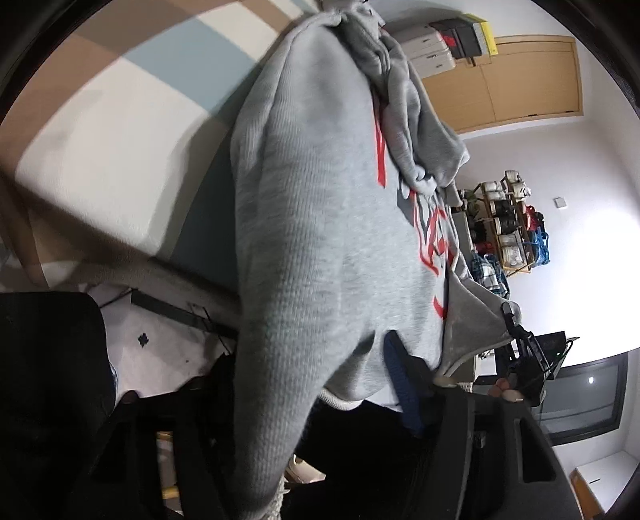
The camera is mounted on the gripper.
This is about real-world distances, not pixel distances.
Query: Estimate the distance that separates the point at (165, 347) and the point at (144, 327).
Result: 52 mm
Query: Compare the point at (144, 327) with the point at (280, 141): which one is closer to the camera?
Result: the point at (280, 141)
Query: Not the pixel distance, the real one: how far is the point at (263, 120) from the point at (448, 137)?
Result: 231 mm
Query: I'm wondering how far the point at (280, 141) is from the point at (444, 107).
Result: 1923 mm
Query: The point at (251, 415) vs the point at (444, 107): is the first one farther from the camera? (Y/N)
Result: N
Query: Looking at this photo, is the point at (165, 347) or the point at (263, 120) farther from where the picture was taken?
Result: the point at (165, 347)
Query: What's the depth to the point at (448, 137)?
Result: 210 mm
